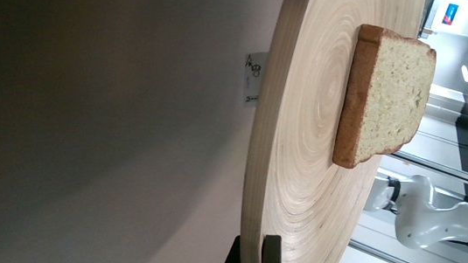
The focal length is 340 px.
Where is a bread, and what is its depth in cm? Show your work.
Pixel: (393, 65)
Edge pixels: (373, 155), (400, 35)
Size in pixels = sqrt((400 - 373)**2 + (155 - 35)**2) = 123 px
Physical size ~ 9.4 cm
Distance from the camera = focal length * physical size / size in pixels = 340 * 9.4 / 123 = 26.0 cm
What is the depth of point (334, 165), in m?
0.265
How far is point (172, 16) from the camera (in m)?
0.226
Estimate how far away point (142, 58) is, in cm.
21.1
